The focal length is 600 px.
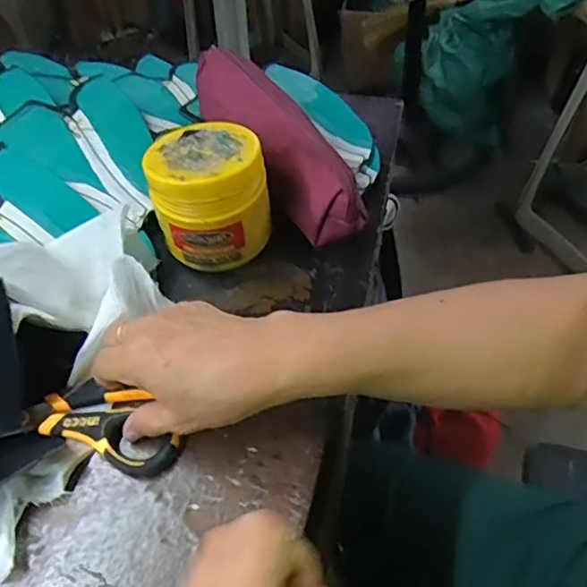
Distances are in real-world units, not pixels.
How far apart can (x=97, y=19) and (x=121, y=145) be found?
200.2 centimetres

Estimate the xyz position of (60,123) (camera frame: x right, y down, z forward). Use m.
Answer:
(-0.231, -0.169, 0.598)

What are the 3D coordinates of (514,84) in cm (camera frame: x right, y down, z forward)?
(58.2, -55.1, 159.5)

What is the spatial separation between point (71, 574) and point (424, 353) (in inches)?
9.79

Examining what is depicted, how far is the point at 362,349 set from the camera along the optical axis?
342mm

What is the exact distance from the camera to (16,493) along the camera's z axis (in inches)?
15.19

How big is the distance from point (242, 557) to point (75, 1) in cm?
246.0

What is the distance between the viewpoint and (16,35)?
2095 millimetres

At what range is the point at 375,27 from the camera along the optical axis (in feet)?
5.525

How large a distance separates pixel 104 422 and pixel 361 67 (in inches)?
65.13

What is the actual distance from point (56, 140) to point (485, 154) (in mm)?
1357

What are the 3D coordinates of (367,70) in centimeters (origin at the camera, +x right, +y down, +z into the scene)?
(22.2, -67.1, 181.7)

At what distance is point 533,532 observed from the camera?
0.493 metres

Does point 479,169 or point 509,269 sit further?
point 479,169

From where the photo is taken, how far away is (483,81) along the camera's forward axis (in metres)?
1.528

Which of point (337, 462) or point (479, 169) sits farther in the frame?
point (479, 169)

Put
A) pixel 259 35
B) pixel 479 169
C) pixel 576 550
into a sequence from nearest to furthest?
pixel 576 550 < pixel 479 169 < pixel 259 35

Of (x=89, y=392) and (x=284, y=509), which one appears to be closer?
(x=284, y=509)

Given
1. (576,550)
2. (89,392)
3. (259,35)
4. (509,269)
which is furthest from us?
(259,35)

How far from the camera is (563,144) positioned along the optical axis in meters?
1.537

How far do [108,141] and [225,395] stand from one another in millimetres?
347

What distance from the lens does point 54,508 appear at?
0.384 meters

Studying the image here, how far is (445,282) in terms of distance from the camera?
4.761 ft
